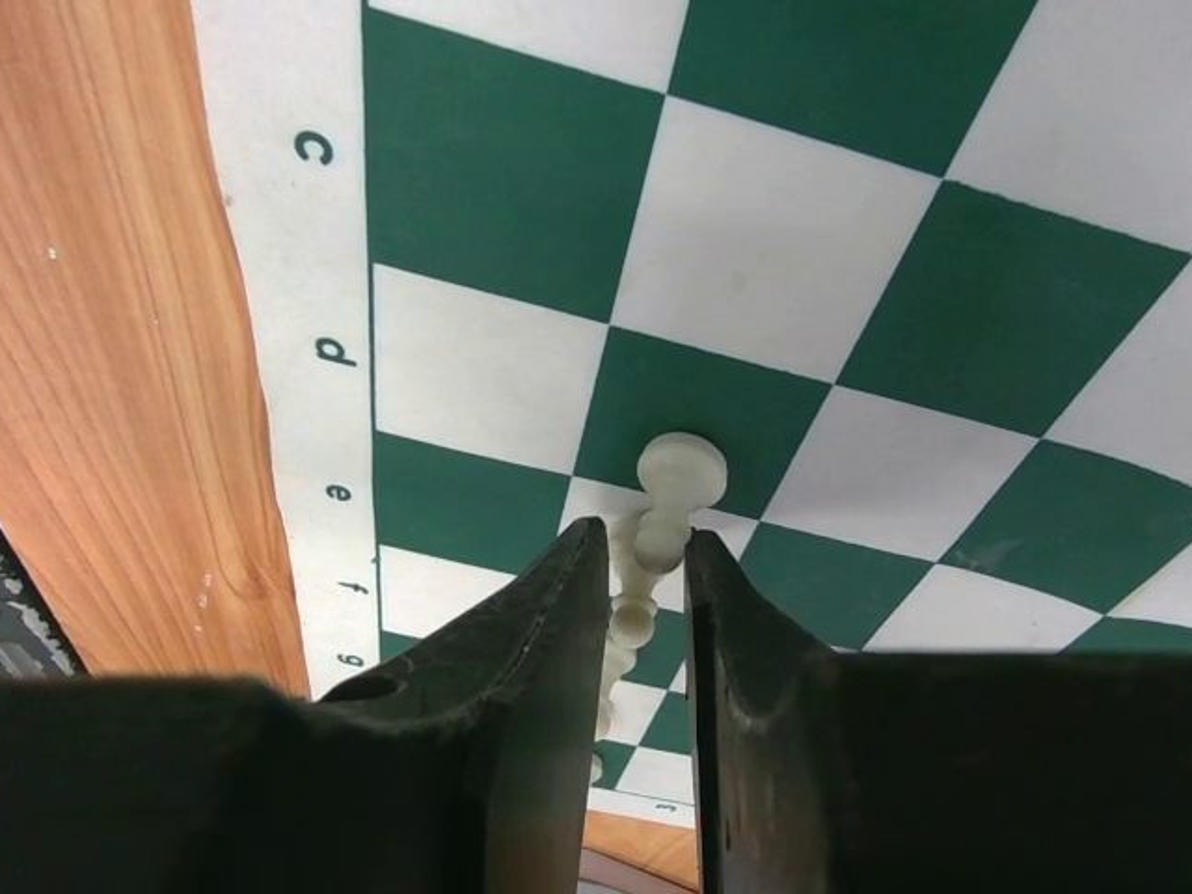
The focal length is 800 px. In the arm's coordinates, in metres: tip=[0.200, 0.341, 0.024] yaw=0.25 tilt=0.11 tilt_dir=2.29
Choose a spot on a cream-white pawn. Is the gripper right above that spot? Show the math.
Cream-white pawn: at (678, 460)
Spot straight below the gripper: (641, 539)
Offset right in the image: about 0.006 m
Offset up in the image: about 0.017 m
Image right, in the arm's axes = (cos(yaw), sin(yaw)) = (cos(0.25), sin(0.25)) = (0.969, 0.247)
Image up, in the arm's axes = (-sin(yaw), cos(yaw)) = (-0.247, 0.969)
Move = offset right * image right + offset up * image up = 0.006 * (0.969, 0.247) + 0.017 * (-0.247, 0.969) = (0.002, 0.018) m
Goal = tip + move = (0.200, 0.341) + (0.002, 0.018) = (0.202, 0.359) m
Distance to move = sqrt(0.002^2 + 0.018^2) = 0.018 m
Lined up (within 0.02 m)? 0.018 < 0.02, so yes
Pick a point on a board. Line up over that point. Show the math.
Board: at (1014, 256)
Spot straight below the gripper: (641, 539)
Offset right in the image: about 0.053 m
Offset up in the image: about 0.058 m
Image right, in the arm's axes = (cos(yaw), sin(yaw)) = (cos(0.25), sin(0.25)) = (0.969, 0.247)
Image up, in the arm's axes = (-sin(yaw), cos(yaw)) = (-0.247, 0.969)
Move = offset right * image right + offset up * image up = 0.053 * (0.969, 0.247) + 0.058 * (-0.247, 0.969) = (0.037, 0.069) m
Goal = tip + move = (0.200, 0.341) + (0.037, 0.069) = (0.237, 0.410) m
Distance to move = sqrt(0.037^2 + 0.069^2) = 0.078 m
Lined up before moving (within 0.02 m)? 0.078 >= 0.02, so no
